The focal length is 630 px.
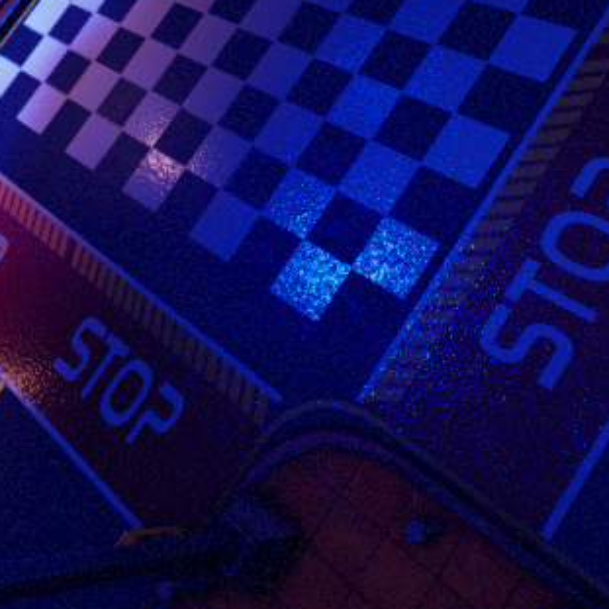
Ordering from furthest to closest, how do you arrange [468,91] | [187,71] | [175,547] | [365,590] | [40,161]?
[40,161], [187,71], [468,91], [365,590], [175,547]

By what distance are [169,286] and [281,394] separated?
265cm

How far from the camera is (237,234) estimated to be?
9787mm

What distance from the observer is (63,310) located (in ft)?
35.2

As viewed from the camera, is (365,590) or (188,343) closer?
(365,590)

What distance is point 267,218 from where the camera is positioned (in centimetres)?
965

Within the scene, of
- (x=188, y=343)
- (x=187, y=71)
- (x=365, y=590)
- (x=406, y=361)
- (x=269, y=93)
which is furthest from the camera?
(x=187, y=71)

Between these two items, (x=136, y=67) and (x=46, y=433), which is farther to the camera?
(x=136, y=67)

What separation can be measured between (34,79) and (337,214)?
789 centimetres

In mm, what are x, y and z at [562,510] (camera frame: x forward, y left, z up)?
(7251, -2850, -2215)

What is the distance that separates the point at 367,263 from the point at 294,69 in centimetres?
379

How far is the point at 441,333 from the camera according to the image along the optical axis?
26.9ft

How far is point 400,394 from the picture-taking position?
8224 millimetres

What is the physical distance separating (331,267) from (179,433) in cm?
325

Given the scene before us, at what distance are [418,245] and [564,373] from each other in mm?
2448

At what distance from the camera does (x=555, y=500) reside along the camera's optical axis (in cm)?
730

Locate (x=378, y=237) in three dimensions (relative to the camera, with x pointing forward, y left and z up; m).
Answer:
(8.87, -1.06, 0.99)

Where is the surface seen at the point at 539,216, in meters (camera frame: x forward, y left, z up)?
(8.09, -3.06, 1.18)

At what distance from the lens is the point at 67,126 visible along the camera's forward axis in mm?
11926

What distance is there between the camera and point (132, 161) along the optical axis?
36.2 ft

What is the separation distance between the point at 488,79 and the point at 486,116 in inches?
24.5

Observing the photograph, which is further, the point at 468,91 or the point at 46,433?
the point at 46,433

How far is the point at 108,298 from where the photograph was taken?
410 inches
